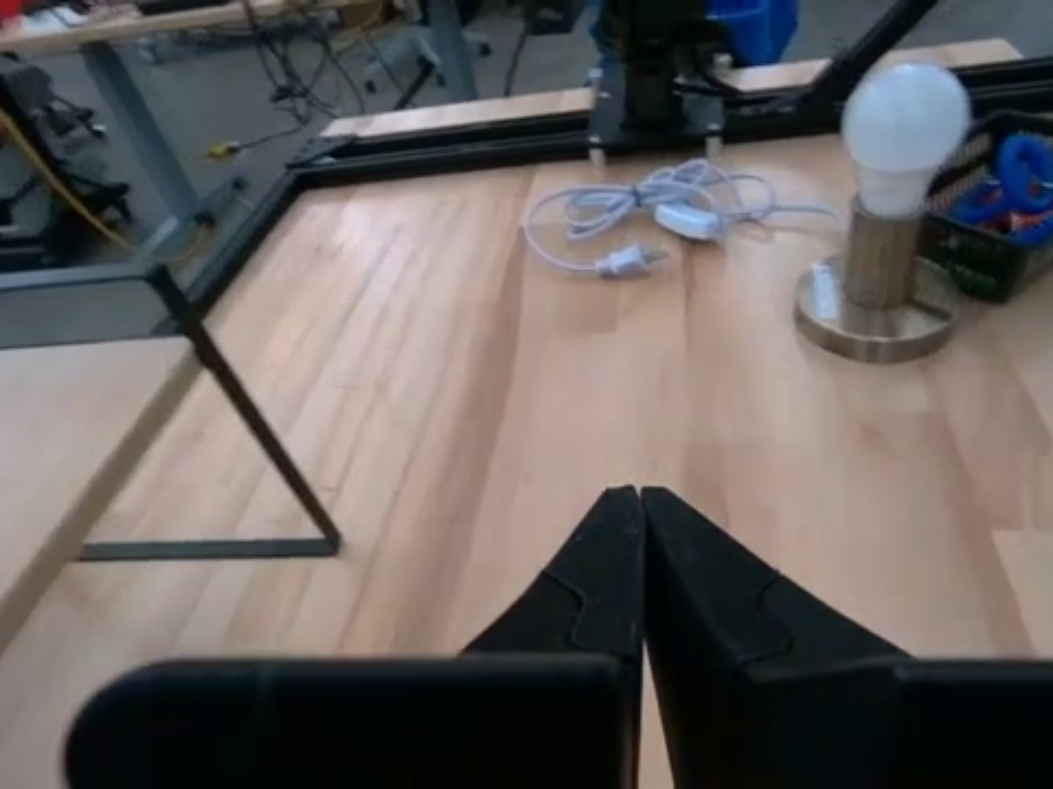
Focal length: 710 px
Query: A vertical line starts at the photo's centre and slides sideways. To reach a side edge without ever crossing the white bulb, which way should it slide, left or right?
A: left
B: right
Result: A: left
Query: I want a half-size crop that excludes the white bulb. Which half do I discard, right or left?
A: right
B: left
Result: A: right
